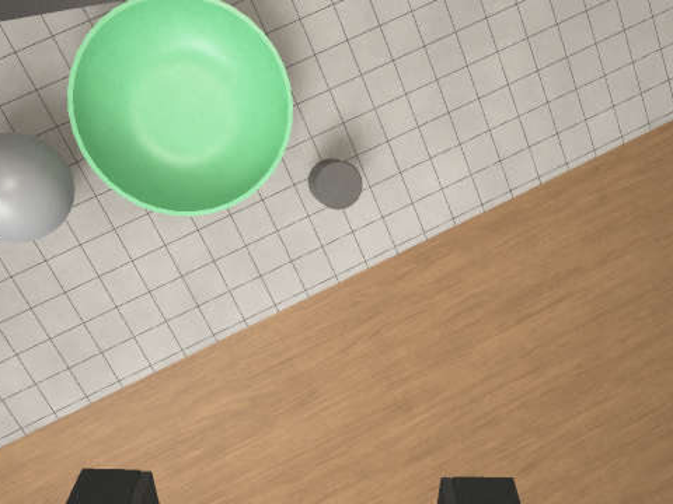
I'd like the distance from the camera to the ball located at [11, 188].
0.320 metres
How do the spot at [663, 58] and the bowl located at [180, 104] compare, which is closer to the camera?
the bowl located at [180, 104]
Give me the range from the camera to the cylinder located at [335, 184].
0.394 metres
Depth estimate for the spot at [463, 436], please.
1.344 metres
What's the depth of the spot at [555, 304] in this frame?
1.320 metres
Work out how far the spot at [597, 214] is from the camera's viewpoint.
1.294 metres
